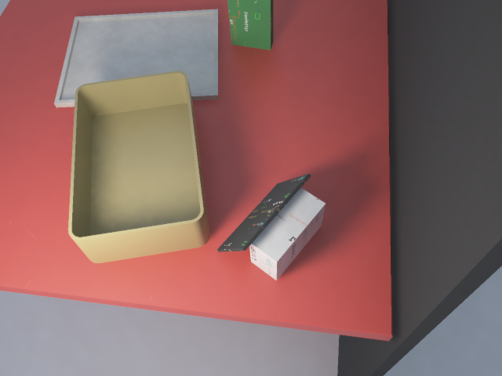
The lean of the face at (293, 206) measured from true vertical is 90°.
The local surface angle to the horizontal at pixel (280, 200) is 55°.
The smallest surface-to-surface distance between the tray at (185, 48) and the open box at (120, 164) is 0.6 cm.
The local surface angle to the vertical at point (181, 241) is 0°.
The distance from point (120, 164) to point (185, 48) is 30.4 cm.
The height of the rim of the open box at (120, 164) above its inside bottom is 8.0 cm.
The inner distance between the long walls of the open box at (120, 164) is 18.6 cm.
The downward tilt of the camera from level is 58°.
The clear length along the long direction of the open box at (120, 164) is 29.8 cm.
